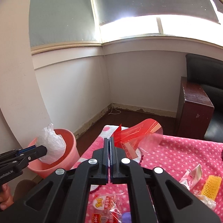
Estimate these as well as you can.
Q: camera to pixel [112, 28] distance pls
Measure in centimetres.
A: About 108.8 centimetres from the camera.
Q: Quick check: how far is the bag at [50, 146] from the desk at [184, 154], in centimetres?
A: Best guess: 35.4 centimetres.
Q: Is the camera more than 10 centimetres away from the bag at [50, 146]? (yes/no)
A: Yes
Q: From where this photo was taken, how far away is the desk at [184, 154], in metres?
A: The camera is 0.251 metres from the desk at [184, 154].
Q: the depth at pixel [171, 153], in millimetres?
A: Looks like 267 millimetres.
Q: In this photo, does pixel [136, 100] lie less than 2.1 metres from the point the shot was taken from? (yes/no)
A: Yes
